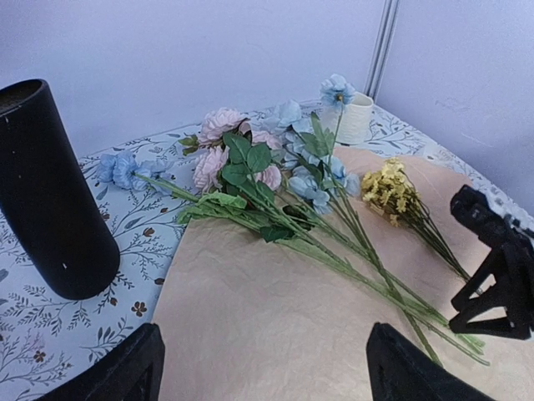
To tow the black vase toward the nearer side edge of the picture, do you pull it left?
yes
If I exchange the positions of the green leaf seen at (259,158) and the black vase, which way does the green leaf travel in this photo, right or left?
left
